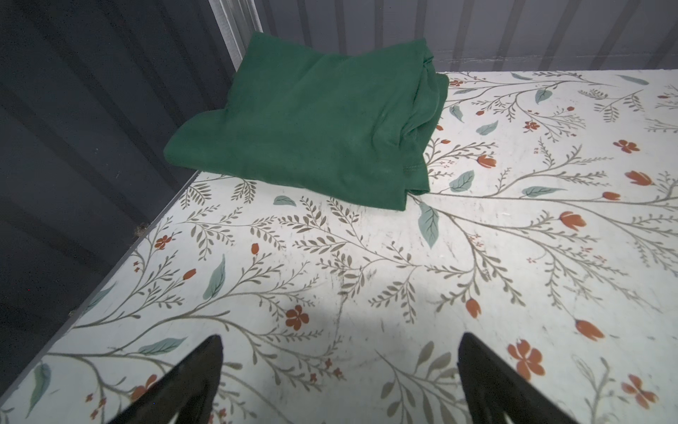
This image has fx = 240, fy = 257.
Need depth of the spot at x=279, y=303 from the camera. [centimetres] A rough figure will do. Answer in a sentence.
Looking through the camera, the spot at x=279, y=303 is about 16cm away.
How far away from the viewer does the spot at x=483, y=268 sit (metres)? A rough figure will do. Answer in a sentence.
The distance from the camera to the spot at x=483, y=268 is 0.16m.
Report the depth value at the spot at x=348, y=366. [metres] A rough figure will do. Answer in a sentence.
The camera sees the spot at x=348, y=366 at a depth of 0.13m.
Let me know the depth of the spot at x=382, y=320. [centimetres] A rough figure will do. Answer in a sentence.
The distance between the lens and the spot at x=382, y=320 is 14cm.
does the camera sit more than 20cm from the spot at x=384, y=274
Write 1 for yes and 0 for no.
0
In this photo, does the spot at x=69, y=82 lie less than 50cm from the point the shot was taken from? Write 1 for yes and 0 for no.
1
